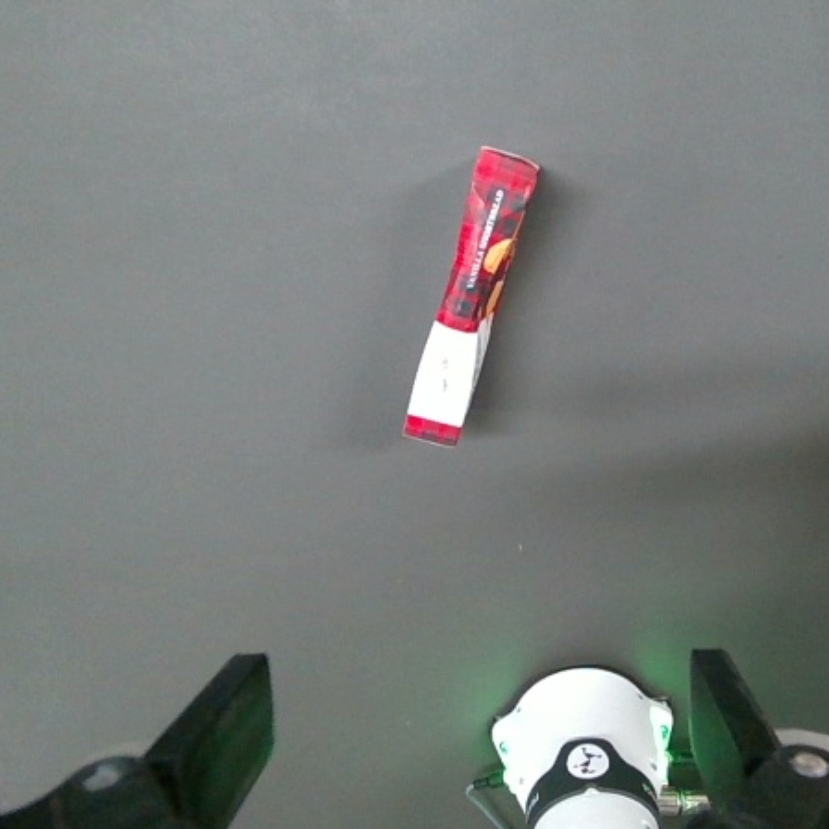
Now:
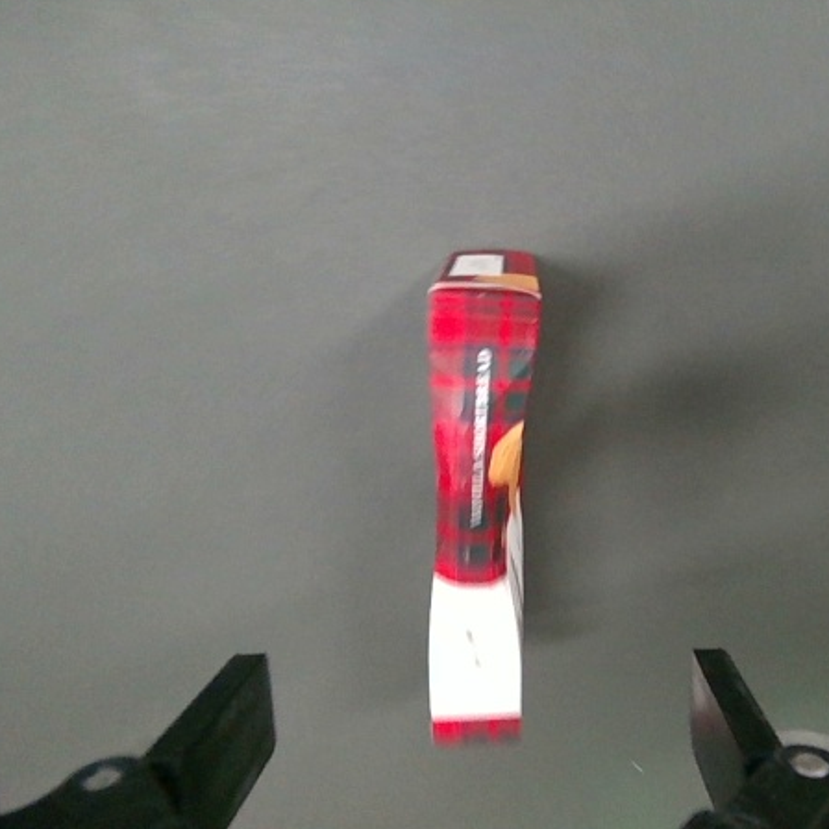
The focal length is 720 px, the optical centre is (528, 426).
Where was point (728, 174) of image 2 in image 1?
[669, 148]
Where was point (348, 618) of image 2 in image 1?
[358, 377]
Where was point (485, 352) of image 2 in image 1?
[501, 191]
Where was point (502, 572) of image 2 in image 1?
[475, 329]
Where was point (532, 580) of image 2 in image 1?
[484, 382]
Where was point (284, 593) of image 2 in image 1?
[322, 347]
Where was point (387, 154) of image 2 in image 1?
[470, 78]
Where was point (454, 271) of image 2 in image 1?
[493, 150]
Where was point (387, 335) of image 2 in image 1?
[438, 191]
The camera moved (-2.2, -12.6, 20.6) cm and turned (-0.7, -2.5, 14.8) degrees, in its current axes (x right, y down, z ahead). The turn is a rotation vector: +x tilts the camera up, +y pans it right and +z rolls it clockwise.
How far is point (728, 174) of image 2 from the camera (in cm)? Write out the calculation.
Same point in image 1: (669, 148)
Lens distortion: small
Without the rotation = (669, 148) rotated by (0.7, 2.5, -14.8) degrees = (624, 105)
Shift in x = 624 − 728 = -104 px
Pixels from centre = 624 − 528 = 96 px
Depth = (focal length × move right − pixels from centre × move ahead) ÷ shift = (720 × (-2.2) − 96 × 20.6) ÷ (-104) = (-1584 − 1977.6) ÷ (-104) = -3561.6 ÷ (-104) = 34.2 cm
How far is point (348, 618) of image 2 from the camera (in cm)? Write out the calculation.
Same point in image 1: (358, 377)
Lens distortion: small
Without the rotation = (358, 377) rotated by (0.7, 2.5, -14.8) degrees = (383, 409)
Shift in y = 409 − 618 = -209 px
Pixels from centre = 409 − 426 = -17 px
Depth = (focal length × move down − pixels from centre × move ahead) ÷ shift = (720 × (-12.6) − (-17) × 20.6) ÷ (-209) = (-9072 − (-350.2)) ÷ (-209) = -8721.8 ÷ (-209) = 41.7 cm
